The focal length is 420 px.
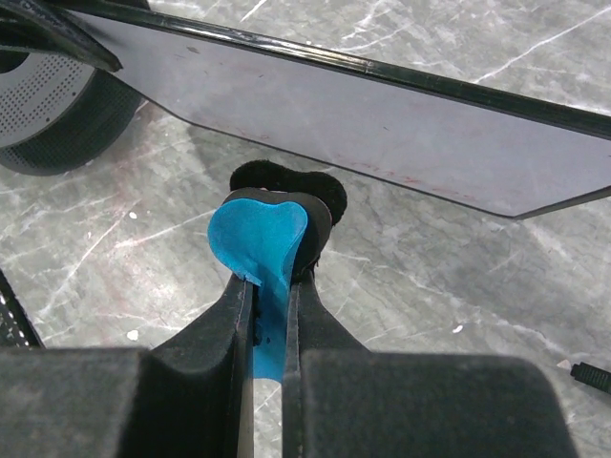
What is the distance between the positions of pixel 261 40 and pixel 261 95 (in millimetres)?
57

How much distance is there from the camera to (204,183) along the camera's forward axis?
1.217 feet

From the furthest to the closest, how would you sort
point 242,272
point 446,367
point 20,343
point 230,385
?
point 20,343 → point 242,272 → point 230,385 → point 446,367

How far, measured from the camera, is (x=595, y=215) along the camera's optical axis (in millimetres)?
315

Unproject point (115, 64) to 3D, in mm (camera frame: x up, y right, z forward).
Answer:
(81, -93, 200)

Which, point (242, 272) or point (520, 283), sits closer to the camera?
point (242, 272)

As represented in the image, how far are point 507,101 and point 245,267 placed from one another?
100 mm

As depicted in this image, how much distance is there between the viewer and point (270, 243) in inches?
4.75

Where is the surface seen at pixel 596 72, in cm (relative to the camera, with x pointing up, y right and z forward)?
(12.6, 23.4, 33.7)

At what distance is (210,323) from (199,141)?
1.033 ft

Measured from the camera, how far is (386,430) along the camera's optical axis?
31 mm

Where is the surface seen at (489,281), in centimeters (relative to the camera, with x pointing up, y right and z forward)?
(-4.0, 13.9, 31.6)

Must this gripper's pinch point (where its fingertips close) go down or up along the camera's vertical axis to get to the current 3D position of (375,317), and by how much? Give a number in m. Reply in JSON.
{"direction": "down", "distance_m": 0.051}

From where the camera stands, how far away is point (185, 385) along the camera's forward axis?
0.047 metres

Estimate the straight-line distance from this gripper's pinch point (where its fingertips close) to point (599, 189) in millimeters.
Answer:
139

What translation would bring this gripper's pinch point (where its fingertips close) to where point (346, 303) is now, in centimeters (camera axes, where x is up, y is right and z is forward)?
(-4.1, 4.2, 18.0)

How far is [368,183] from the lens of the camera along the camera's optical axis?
0.347 meters

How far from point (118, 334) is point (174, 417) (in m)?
0.345

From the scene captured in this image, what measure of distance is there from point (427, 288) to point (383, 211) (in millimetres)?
70

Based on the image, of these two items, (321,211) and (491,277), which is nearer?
(321,211)

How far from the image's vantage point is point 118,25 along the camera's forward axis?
170mm

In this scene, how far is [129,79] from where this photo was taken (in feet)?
0.809

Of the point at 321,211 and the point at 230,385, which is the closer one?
the point at 230,385

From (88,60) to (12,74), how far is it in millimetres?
216

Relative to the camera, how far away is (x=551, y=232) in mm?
317

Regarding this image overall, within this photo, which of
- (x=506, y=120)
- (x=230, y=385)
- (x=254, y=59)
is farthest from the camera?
(x=254, y=59)

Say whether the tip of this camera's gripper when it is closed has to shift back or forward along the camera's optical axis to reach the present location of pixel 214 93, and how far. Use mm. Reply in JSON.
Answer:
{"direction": "forward", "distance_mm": 80}
